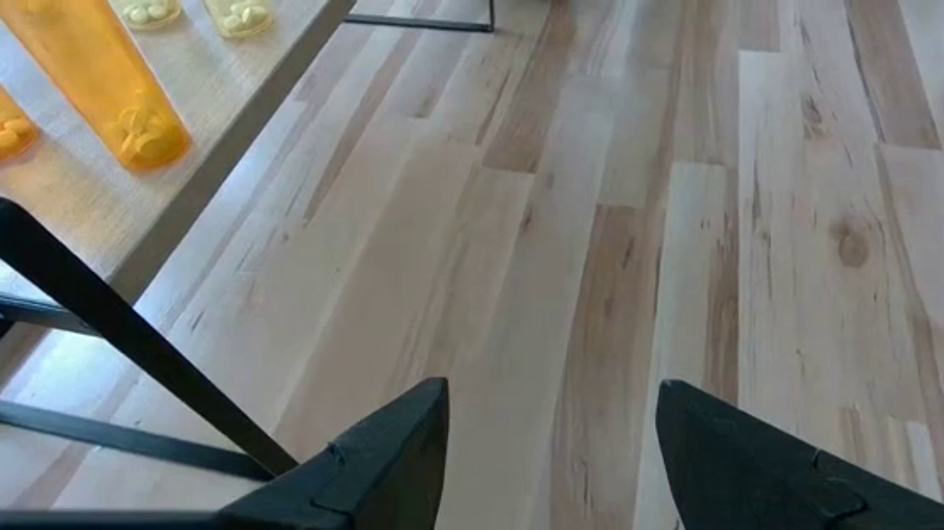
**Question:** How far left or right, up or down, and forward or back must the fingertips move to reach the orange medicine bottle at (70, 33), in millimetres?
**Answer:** left 127 / up 75 / forward 63

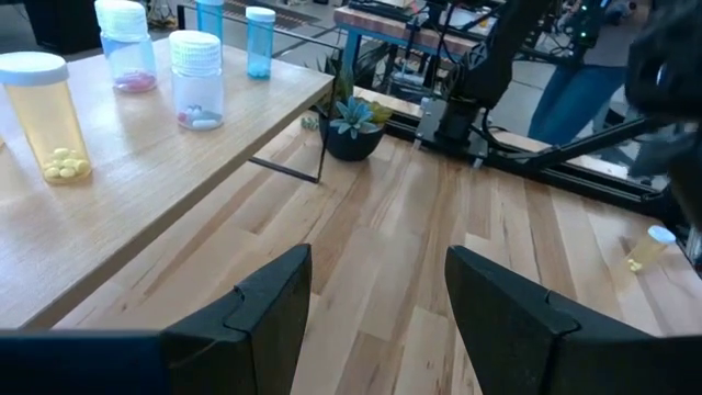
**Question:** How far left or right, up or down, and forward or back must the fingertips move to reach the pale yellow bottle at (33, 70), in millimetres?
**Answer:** left 154 / up 56 / forward 72

